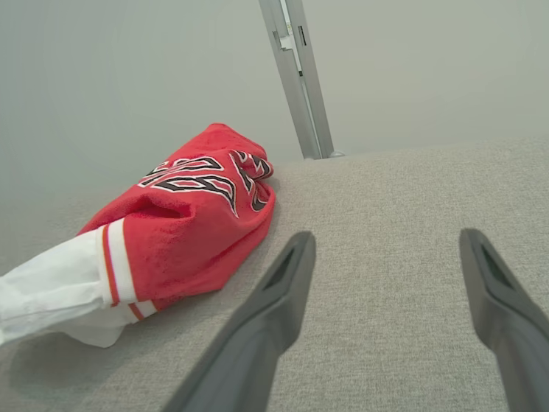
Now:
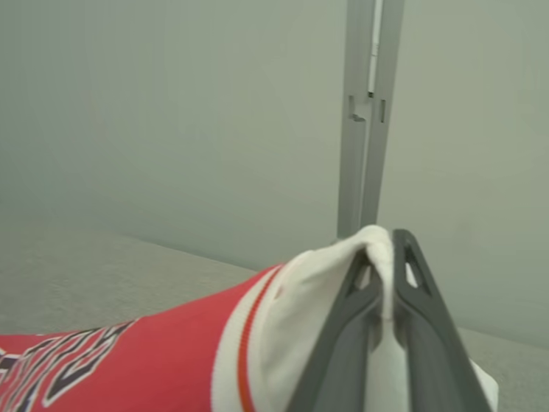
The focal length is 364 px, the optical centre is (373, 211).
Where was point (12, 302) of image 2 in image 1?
[58, 216]
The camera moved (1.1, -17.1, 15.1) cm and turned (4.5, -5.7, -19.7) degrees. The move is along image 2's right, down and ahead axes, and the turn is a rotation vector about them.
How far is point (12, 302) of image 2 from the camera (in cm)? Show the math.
In image 1: (58, 216)
Lens distortion: too large to triangulate
Estimated depth ≈ 33.4 cm
